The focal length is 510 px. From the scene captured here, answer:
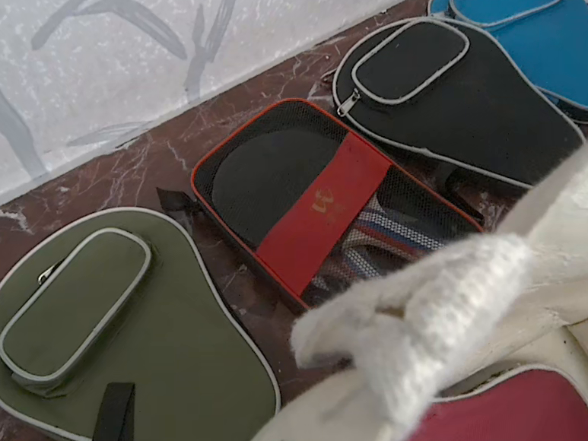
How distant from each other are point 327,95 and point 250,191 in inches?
7.34

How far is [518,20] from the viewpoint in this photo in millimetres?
622

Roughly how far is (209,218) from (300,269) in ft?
0.396

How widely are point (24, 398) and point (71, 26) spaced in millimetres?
338

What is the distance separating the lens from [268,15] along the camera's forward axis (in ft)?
2.127

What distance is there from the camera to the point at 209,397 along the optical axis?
41.2 centimetres

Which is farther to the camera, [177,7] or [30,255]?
[177,7]

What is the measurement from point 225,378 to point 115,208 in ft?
0.685

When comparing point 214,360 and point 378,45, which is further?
point 378,45

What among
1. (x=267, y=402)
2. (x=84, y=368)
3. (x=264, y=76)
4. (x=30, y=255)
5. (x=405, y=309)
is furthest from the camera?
(x=264, y=76)

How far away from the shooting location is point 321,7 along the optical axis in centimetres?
69.0

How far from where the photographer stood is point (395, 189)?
0.500 m

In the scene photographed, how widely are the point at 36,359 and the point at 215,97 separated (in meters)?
0.341

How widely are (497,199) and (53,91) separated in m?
0.483

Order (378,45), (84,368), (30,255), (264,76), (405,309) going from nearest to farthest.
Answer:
(405,309)
(84,368)
(30,255)
(378,45)
(264,76)

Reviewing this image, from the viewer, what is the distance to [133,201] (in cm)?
55.0

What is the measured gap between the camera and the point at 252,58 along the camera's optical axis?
67.6 cm

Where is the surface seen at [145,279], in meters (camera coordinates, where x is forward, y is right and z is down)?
(0.476, -0.137, 0.050)

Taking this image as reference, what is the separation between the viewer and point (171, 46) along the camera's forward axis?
0.597 meters

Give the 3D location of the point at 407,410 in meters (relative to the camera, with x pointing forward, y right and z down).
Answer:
(0.076, 0.016, 0.026)

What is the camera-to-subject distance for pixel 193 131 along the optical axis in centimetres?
60.3

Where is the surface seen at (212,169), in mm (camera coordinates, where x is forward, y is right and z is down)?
(527, -84, -51)

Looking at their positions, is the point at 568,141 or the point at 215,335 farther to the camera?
the point at 568,141
